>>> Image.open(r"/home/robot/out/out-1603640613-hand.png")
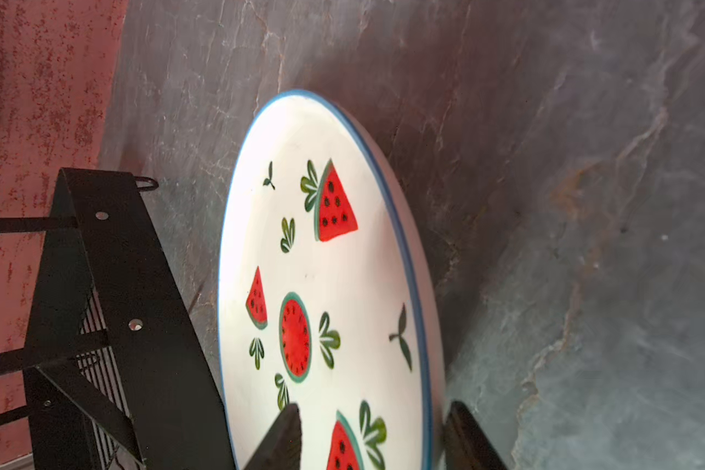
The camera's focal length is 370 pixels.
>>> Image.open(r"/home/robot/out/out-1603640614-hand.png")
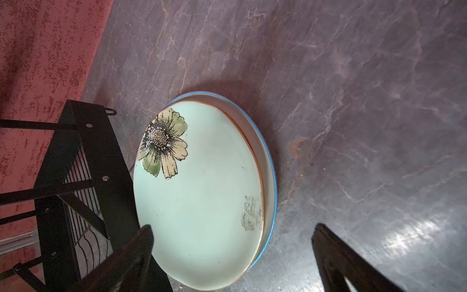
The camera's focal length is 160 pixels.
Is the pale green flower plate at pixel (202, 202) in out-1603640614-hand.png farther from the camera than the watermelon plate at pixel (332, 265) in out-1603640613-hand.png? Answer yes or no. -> yes
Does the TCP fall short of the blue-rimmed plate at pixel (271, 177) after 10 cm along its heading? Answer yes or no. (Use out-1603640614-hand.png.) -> no
